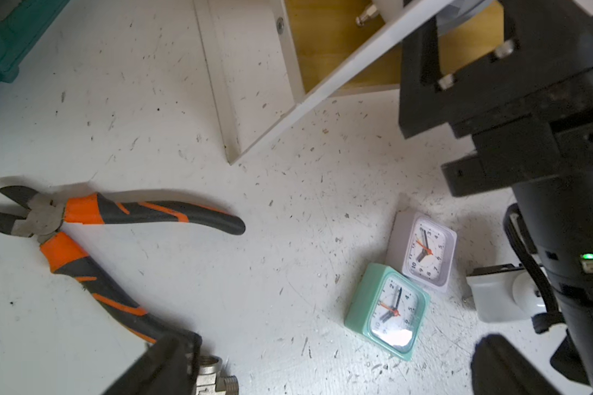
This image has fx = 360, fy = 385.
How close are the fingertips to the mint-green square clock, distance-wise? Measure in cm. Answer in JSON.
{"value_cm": 24.3}
